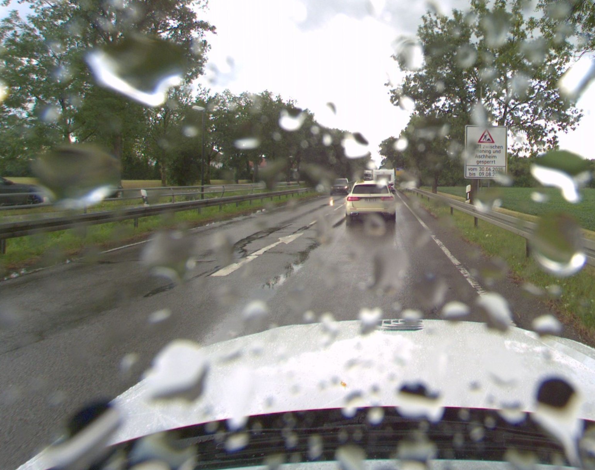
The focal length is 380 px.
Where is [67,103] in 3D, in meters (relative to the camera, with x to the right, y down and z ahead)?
(-17.77, -10.67, 34.22)

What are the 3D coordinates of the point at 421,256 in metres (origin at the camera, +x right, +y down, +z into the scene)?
(2.48, 0.44, 7.31)

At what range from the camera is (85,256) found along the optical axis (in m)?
9.76

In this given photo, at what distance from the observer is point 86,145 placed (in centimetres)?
3445

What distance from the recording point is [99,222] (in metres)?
11.1

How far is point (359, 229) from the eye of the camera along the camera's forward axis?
11.5 meters

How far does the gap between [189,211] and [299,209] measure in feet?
16.4

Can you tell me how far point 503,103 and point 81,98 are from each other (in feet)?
96.8

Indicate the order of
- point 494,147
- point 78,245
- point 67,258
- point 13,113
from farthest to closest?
point 13,113, point 494,147, point 78,245, point 67,258

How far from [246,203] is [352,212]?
12089mm

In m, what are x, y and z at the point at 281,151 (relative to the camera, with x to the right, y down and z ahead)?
(-1.69, -10.44, 48.99)

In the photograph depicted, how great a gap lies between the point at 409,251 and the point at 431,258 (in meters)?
0.65

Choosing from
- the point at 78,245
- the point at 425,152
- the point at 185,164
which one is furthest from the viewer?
the point at 185,164

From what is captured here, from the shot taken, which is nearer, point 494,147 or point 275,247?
point 275,247

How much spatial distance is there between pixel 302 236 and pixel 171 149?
126 feet

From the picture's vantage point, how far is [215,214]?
16960mm

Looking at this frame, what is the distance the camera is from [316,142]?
62.6 m

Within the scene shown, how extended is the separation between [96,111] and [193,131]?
19.4 metres

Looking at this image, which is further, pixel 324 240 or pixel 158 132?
pixel 158 132

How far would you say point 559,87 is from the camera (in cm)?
1619

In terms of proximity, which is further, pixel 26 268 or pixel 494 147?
pixel 494 147

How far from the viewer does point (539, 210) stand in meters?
27.5

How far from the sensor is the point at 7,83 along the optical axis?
1078 inches
